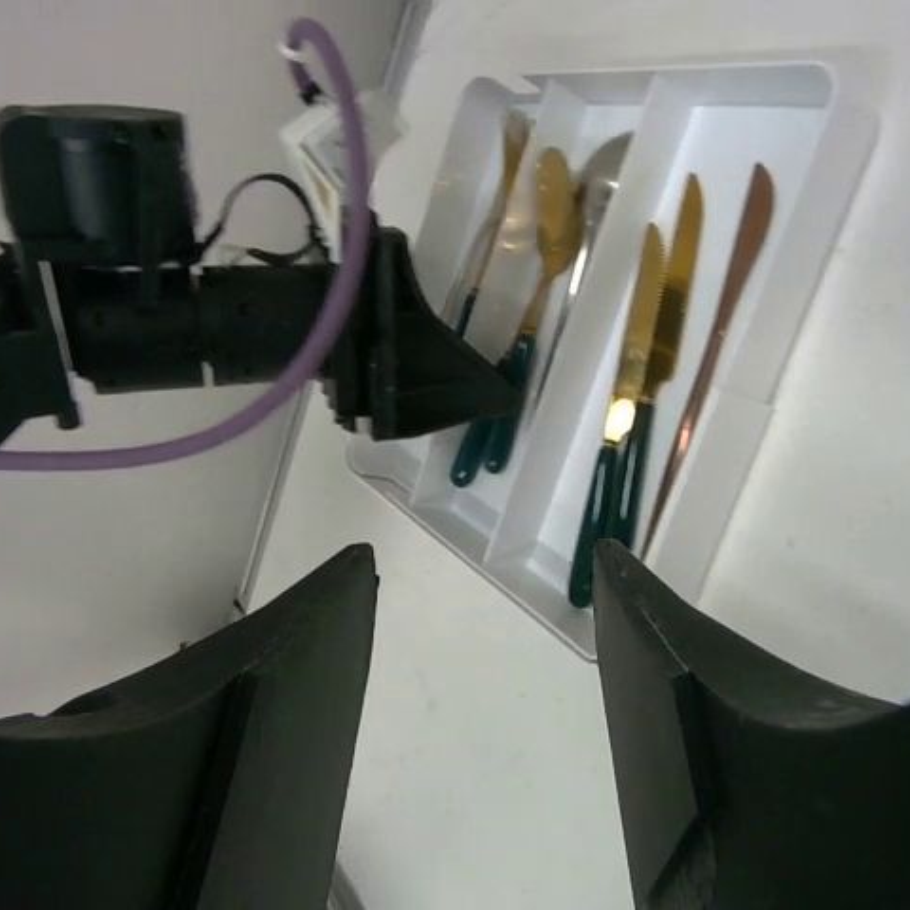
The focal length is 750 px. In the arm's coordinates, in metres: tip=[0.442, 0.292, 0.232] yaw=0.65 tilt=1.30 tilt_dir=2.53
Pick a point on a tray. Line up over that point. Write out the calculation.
Tray: at (791, 114)
Going straight down, the gripper lands at: (890, 609)
Error right in the image ≈ -0.002 m
Error up in the image ≈ 0.217 m
Image right, in the arm's axes = (cos(yaw), sin(yaw)) = (cos(0.65), sin(0.65)) = (0.796, 0.605)
Image up, in the arm's axes = (-sin(yaw), cos(yaw)) = (-0.605, 0.796)
Move = error right × image right + error up × image up = -0.002 × (0.796, 0.605) + 0.217 × (-0.605, 0.796) = (-0.133, 0.172) m
Goal = tip + move = (0.442, 0.292) + (-0.133, 0.172) = (0.309, 0.464) m
Length of the move = √((-0.133)² + 0.172²) = 0.217 m
Lined up to begin with (within 0.02 m)? 0.217 ≥ 0.02, so no
